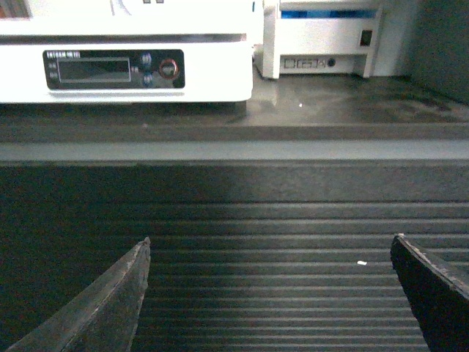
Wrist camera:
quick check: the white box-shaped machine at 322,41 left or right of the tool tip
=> Right.
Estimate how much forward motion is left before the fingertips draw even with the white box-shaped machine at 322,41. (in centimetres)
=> About 40.1 centimetres.
